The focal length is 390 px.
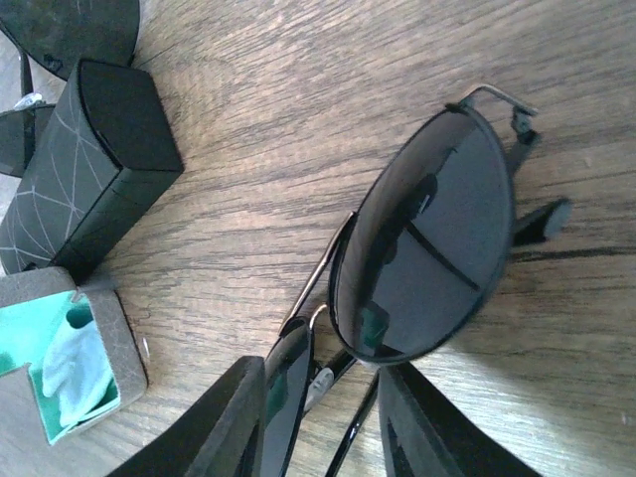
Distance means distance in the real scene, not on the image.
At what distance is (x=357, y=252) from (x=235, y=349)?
88mm

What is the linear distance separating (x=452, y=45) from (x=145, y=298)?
18.6cm

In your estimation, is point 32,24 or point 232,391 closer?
point 232,391

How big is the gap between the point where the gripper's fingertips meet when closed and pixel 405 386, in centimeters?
2.5

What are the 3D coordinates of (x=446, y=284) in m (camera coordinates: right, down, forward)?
(0.025, 0.009, 0.075)

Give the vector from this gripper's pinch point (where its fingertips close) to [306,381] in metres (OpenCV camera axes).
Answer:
(-0.005, 0.010, 0.026)

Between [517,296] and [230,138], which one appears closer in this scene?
[517,296]

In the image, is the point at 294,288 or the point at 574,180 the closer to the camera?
the point at 574,180

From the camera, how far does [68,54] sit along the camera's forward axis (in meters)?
0.173

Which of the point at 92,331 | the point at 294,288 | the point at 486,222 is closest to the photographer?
the point at 486,222

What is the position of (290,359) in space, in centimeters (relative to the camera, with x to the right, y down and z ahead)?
(-0.8, 3.8, 12.1)

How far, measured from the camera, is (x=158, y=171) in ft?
0.524

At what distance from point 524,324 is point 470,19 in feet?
0.242

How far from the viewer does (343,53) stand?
4.49 inches

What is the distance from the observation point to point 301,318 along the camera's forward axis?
133 millimetres

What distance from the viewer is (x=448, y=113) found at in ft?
0.282

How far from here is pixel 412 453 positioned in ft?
0.237

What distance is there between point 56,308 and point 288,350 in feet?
0.574

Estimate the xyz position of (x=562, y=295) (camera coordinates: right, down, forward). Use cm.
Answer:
(5.5, 1.3, 8.6)

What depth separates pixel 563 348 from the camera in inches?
3.43

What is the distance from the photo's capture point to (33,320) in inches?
9.16

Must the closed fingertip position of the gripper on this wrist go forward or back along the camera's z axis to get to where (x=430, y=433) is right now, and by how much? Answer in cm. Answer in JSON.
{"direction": "back", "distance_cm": 3.4}

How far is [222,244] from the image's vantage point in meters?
0.160

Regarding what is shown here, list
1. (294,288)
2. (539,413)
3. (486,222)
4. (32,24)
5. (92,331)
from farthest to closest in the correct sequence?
1. (92,331)
2. (32,24)
3. (294,288)
4. (539,413)
5. (486,222)

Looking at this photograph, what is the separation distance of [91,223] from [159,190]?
37mm

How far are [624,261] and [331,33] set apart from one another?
3.78 inches

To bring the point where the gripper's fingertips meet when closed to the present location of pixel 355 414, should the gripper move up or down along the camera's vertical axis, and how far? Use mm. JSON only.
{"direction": "down", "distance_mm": 24}
